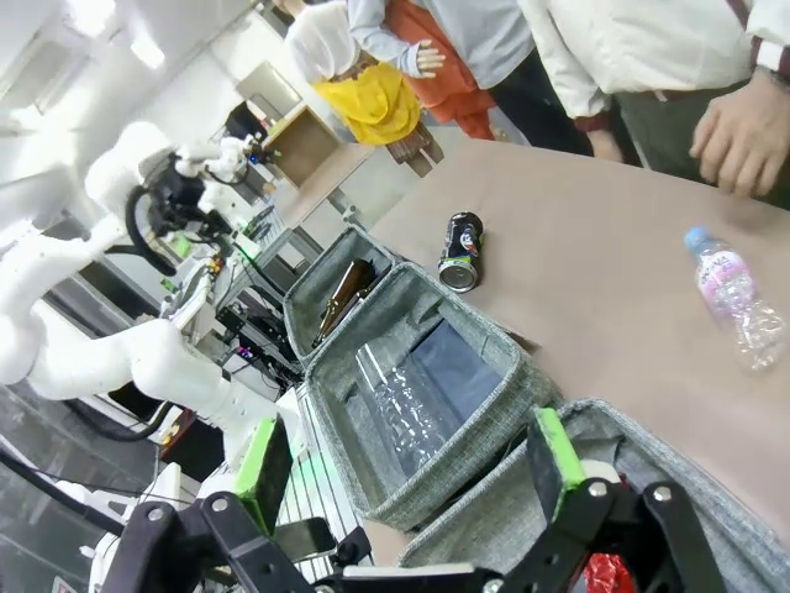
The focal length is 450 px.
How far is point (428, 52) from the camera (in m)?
0.941
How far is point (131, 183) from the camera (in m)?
0.657
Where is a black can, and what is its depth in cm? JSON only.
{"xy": [462, 252], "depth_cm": 64.7}
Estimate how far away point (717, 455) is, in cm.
28.3
